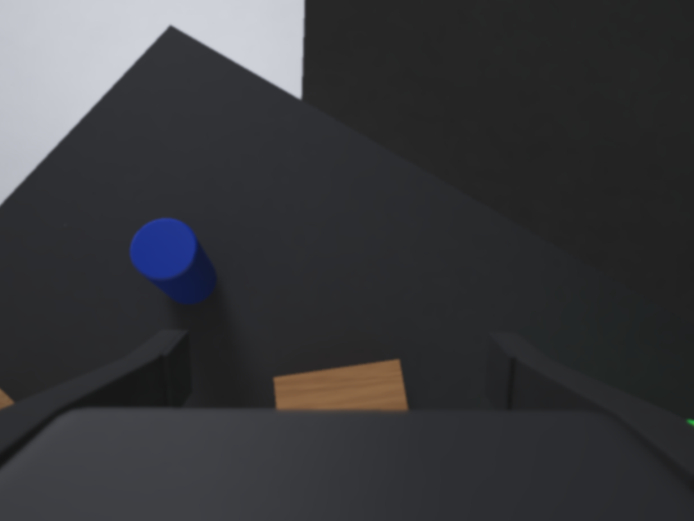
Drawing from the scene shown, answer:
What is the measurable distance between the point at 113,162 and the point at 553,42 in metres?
0.395

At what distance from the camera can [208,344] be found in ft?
0.898

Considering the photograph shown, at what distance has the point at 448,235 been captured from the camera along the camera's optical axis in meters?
0.312

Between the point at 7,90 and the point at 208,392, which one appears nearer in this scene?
the point at 208,392

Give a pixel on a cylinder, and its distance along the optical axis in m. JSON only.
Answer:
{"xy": [173, 261], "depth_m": 0.222}

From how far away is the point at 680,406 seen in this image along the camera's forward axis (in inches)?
11.70

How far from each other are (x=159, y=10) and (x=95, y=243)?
104.6cm

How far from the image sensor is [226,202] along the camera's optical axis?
11.81 inches

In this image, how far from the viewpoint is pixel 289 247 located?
296 millimetres

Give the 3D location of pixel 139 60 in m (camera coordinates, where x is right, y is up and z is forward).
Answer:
(-0.148, 0.142, 0.322)

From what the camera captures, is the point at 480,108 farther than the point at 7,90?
No

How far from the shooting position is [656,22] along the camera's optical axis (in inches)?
14.43

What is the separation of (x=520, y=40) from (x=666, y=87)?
5.33 inches

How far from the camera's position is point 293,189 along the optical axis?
308 millimetres

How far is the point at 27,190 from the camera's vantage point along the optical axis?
0.941 ft

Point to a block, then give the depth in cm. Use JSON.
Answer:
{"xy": [344, 388], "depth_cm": 24.9}

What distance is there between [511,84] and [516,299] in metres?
0.292

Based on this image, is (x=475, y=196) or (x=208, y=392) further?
(x=475, y=196)

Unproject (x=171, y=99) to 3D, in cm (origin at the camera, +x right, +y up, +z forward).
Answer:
(-12.3, 11.2, 31.6)
